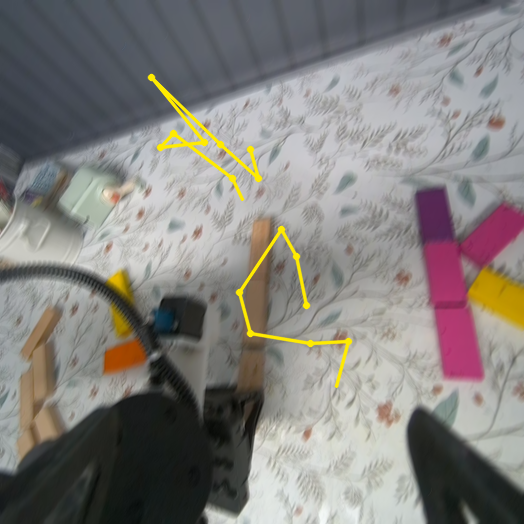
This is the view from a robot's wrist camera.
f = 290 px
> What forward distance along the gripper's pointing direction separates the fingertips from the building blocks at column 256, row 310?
22.2 centimetres from the fingertips.
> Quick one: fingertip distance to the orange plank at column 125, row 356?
Estimated at 35.6 centimetres.
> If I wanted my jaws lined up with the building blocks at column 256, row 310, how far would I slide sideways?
Should be 1.1 centimetres to the left.
